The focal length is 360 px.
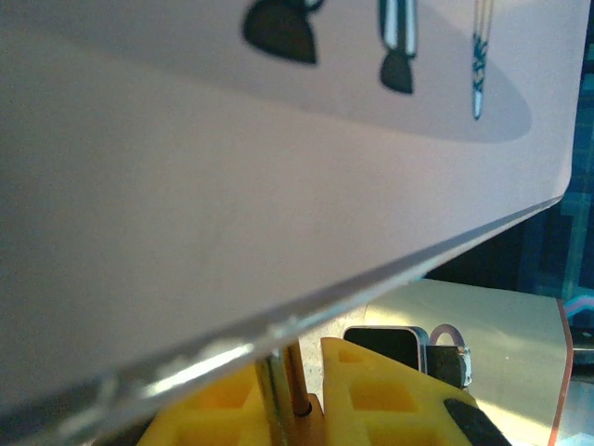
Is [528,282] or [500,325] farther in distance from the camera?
[528,282]

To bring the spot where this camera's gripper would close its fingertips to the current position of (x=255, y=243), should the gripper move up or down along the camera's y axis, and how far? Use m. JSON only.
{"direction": "up", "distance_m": 0.031}

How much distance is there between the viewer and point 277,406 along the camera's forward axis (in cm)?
6.0

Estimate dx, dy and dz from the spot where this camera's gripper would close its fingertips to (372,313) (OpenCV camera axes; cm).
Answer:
(8.8, 7.3, 33.3)

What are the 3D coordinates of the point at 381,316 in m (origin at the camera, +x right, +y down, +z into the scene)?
(0.099, 0.109, 0.421)

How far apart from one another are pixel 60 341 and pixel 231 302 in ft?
0.080

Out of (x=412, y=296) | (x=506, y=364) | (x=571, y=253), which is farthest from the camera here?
(x=571, y=253)

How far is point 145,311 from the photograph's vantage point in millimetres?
51

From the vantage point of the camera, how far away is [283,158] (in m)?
0.067

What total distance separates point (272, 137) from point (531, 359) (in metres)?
0.390

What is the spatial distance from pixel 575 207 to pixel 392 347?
1.595ft

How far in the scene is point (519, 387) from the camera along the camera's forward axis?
34.9 cm

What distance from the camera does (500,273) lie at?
0.554 m

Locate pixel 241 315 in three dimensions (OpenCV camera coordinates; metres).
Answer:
(-0.009, 0.016, 0.062)

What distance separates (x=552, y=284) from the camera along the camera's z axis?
522mm

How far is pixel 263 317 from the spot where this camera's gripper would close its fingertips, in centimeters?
3.4

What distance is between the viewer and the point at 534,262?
53.4 centimetres

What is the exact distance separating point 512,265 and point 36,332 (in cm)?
62.2

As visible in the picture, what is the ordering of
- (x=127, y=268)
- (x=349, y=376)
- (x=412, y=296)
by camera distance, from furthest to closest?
(x=412, y=296), (x=349, y=376), (x=127, y=268)

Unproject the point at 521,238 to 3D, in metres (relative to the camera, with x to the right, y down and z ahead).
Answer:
(0.339, 0.024, 0.542)

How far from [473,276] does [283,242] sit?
1.919ft

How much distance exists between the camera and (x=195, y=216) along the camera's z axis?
0.055m

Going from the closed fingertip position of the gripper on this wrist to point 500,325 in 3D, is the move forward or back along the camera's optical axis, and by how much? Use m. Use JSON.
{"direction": "forward", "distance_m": 0.280}

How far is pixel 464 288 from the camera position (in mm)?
441

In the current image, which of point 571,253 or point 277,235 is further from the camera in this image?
point 571,253

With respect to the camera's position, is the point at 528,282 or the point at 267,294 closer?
the point at 267,294

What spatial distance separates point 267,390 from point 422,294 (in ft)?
1.345
